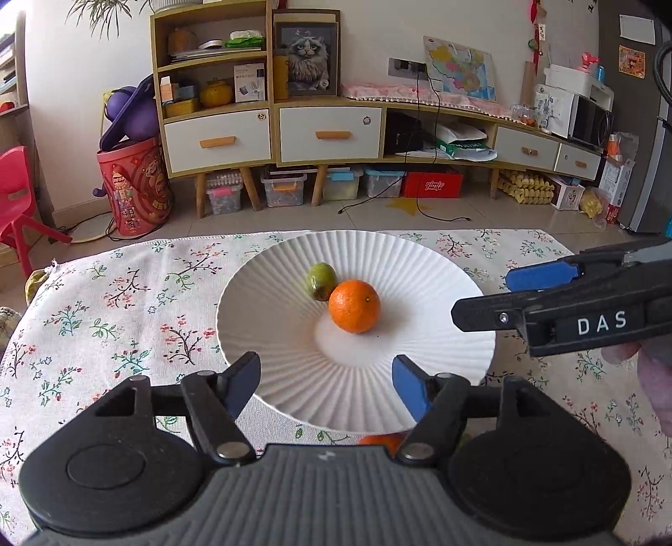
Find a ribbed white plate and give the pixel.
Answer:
(294, 378)

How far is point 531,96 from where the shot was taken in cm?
120.8

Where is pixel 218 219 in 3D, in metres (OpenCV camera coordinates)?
(-0.414, -0.262, 1.126)

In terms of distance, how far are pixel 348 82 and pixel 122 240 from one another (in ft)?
3.658

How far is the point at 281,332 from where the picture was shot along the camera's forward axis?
241mm

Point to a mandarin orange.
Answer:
(355, 305)

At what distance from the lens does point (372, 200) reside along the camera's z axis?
4.121ft

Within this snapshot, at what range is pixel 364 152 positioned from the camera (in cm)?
107.9

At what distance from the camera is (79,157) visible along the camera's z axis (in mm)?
1009

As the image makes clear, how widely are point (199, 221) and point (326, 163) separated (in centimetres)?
52.8

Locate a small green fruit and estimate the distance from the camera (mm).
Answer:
[321,280], 274 mm

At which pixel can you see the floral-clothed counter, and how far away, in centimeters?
(105, 319), 25.7 centimeters

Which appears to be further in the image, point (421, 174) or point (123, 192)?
point (421, 174)

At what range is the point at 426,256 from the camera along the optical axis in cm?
29.0

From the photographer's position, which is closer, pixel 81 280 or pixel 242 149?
pixel 81 280

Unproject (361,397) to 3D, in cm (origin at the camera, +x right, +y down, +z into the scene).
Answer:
(2.2, 7.0, 19.2)

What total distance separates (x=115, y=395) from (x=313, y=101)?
1.103m

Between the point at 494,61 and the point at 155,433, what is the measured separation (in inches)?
71.53

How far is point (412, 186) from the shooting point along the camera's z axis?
125.2 centimetres

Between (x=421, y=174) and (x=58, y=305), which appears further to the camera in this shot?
(x=421, y=174)

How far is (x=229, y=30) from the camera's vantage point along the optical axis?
840 millimetres
